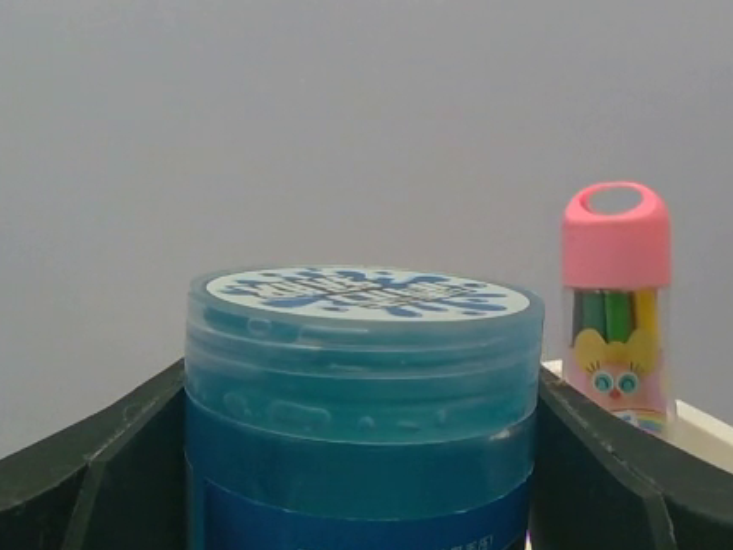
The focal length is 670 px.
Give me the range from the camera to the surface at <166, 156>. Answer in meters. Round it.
~0.35m
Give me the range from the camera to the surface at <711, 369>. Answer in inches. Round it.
~17in
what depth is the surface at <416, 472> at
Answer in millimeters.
~97mm
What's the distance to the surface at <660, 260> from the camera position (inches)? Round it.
~10in
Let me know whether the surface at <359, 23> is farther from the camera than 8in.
Yes
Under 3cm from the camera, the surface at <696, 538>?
No
